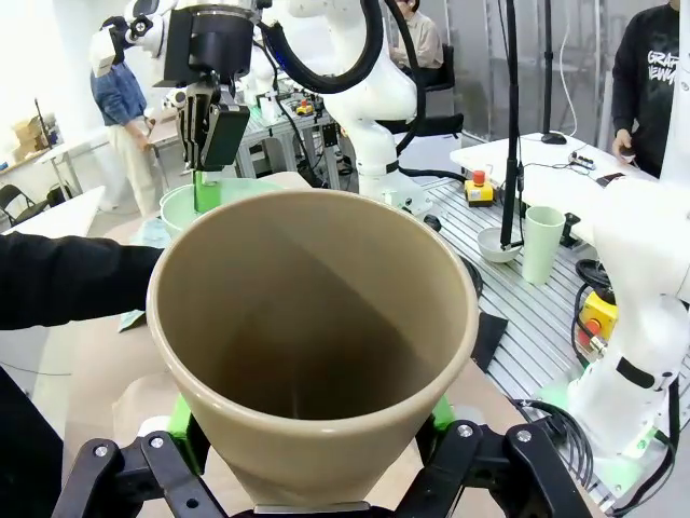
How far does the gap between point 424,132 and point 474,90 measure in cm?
182.4

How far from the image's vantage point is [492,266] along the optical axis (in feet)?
2.86

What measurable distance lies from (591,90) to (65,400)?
3.91 metres

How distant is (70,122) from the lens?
3.23 metres

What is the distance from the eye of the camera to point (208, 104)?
302 millimetres

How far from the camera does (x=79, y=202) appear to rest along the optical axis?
4.385 feet

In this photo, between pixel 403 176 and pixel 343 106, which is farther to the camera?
pixel 403 176

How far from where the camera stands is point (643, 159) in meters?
1.06

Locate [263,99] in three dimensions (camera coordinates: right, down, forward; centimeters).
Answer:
(-49.5, -112.7, 244.4)

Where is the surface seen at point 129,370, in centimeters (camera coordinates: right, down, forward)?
(-33.1, 16.5, 55.2)

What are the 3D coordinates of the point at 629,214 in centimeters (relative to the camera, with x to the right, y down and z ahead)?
(30.6, -5.6, 32.8)

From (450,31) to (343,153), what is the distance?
1.95 m

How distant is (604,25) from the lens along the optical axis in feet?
6.09

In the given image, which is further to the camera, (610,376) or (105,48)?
(610,376)

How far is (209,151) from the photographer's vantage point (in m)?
0.30

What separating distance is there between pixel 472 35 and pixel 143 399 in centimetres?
403.7

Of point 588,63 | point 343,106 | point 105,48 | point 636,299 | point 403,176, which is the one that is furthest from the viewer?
point 588,63

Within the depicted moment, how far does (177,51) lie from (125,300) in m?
0.31

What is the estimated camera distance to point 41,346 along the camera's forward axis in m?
1.94

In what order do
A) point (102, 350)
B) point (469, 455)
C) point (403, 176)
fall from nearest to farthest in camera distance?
point (469, 455)
point (102, 350)
point (403, 176)

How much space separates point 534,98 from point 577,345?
324.1cm

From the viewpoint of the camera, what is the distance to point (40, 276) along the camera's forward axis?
38.0 centimetres

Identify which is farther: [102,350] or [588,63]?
[588,63]
